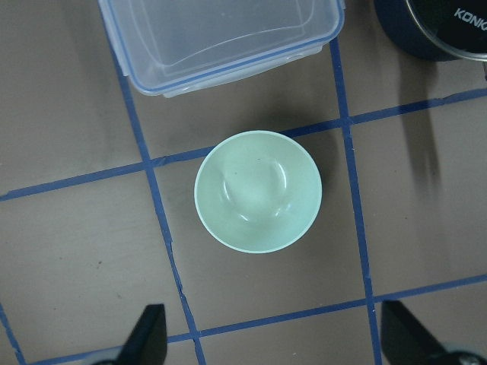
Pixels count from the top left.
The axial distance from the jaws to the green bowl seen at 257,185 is 27 cm.
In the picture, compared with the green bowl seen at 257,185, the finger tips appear lower.
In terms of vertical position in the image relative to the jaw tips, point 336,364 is further down.
